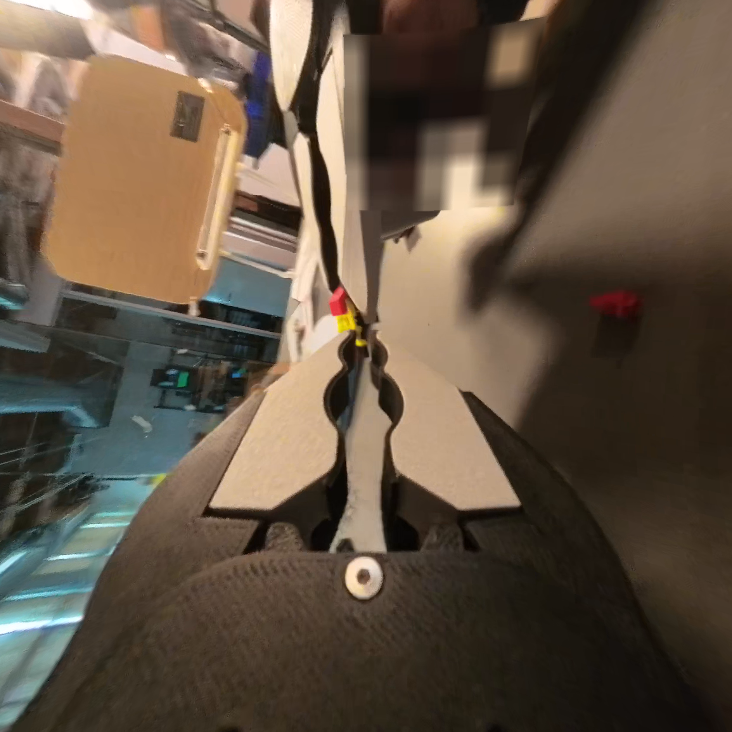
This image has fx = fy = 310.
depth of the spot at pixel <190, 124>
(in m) 0.48 m.
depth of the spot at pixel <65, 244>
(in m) 0.46 m.
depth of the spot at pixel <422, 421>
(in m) 0.09 m.
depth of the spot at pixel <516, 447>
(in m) 0.08 m.
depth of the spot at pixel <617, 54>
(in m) 0.12 m.
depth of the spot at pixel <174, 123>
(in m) 0.48 m.
